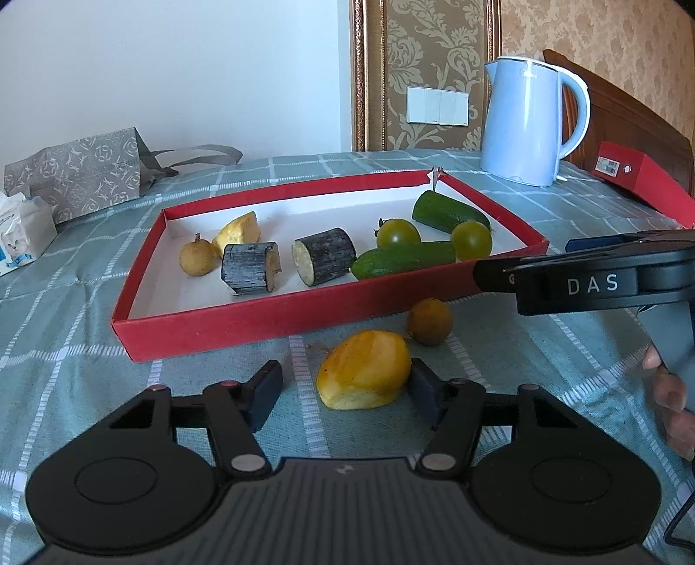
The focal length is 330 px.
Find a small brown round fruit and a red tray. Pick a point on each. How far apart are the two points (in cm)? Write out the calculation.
Small brown round fruit: at (429, 320), depth ≈ 17.7 cm
Red tray: at (260, 317), depth ≈ 17.6 cm
Offset across the image ≈ 9.4 cm
Depth offset = 17.7 - 17.6 = 0.1 cm
Straight-line distance = √(offset across the image² + depth offset²) = √(9.4² + 0.1²) = 9.4 cm
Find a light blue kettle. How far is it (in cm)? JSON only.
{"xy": [527, 126], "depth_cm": 44.5}
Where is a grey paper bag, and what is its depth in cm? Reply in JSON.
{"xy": [82, 173], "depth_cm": 36.9}
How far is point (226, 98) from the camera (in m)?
0.63
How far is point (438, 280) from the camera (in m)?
0.20
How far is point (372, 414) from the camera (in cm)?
14.9
